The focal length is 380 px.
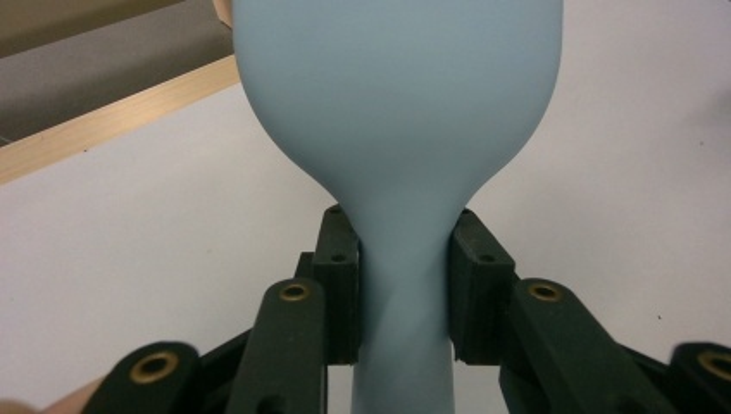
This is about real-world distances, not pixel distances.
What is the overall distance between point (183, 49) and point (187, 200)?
1.851 meters

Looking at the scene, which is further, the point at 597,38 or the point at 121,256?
the point at 597,38

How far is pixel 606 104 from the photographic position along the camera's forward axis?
30.4cm

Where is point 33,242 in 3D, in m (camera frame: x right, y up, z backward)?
(-0.223, -0.024, -0.250)

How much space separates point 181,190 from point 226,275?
0.086 metres

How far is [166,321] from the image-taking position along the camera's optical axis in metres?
0.209

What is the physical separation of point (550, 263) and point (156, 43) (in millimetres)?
2141

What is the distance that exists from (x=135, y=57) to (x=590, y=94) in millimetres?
2015

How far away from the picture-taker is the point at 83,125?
368 millimetres

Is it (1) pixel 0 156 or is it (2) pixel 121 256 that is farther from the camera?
(1) pixel 0 156

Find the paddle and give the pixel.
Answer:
(400,137)

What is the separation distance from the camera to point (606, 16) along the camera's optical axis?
393mm

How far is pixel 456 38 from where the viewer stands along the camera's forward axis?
0.063m

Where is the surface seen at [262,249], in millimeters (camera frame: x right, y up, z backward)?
(-65, -26, -236)

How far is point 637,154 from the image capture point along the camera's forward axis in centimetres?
26.6

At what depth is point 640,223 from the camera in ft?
0.754

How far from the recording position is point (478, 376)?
181mm

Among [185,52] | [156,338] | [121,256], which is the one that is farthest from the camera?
[185,52]
